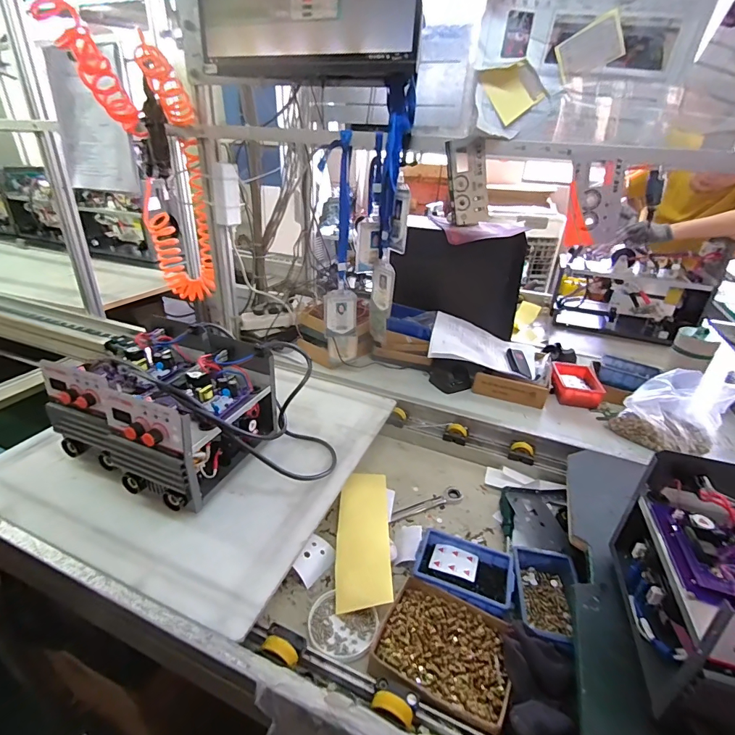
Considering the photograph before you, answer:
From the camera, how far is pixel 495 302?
3.662 feet

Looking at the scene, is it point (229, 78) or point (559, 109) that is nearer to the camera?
point (559, 109)

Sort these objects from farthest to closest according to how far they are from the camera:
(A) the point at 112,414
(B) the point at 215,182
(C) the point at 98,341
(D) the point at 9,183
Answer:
1. (D) the point at 9,183
2. (C) the point at 98,341
3. (B) the point at 215,182
4. (A) the point at 112,414

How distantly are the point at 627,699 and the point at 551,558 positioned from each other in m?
0.22

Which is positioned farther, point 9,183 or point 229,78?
point 9,183

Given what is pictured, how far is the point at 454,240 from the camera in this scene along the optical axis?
1.04 metres

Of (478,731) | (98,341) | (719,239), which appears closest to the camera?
(478,731)

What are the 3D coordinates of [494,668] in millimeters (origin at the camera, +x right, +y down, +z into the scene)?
(164, 387, 520)

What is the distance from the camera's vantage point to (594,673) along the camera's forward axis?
1.564ft

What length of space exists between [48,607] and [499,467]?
2.730 feet

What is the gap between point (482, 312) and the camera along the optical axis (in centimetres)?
113.7

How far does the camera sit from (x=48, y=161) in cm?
110.3

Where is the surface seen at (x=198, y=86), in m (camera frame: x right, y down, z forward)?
(-0.359, -0.596, 0.858)

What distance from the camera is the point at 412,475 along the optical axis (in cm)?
87.3

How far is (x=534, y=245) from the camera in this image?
8.307 feet

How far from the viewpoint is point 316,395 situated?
955 millimetres

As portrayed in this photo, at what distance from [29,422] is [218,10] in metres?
1.16

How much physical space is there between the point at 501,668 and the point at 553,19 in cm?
91.4

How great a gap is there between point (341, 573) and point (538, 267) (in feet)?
8.22

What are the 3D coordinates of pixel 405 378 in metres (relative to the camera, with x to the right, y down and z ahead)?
(0.101, 0.030, 1.074)

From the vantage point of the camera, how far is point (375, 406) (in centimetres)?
94.7

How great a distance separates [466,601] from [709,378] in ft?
3.73
